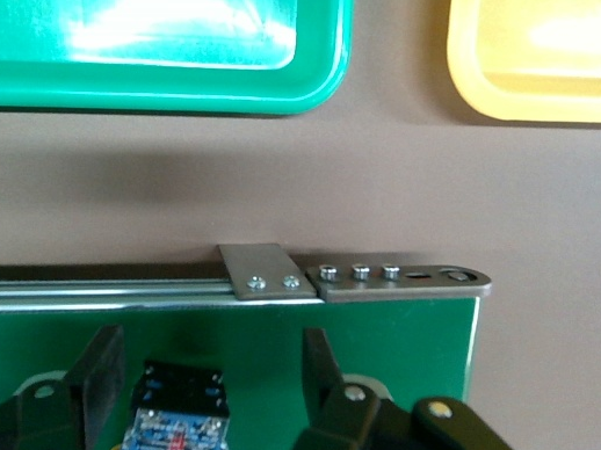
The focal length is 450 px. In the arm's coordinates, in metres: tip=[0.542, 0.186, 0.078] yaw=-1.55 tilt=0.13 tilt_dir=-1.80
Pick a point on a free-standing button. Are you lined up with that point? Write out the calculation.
Free-standing button: pixel (175, 416)
Spot straight below the gripper: (213, 330)
Offset right in the picture ~ -0.015 m
Offset up in the picture ~ -0.019 m
Picture right, in the arm's axes = (cos(yaw), sin(yaw)) = (cos(-1.55), sin(-1.55)) = (0.021, -1.000)
Picture up, in the arm's axes = (-sin(yaw), cos(yaw)) = (1.000, 0.021)
Move = offset right * picture right + offset up * picture up = -0.015 * (0.021, -1.000) + (-0.019) * (1.000, 0.021) = (-0.019, 0.015) m
Target = tip + move = (0.542, 0.186) + (-0.019, 0.015) = (0.523, 0.201) m
Length of the move = sqrt((-0.019)**2 + 0.015**2) = 0.024 m
Lined up (within 0.02 m)? 0.024 >= 0.02, so no
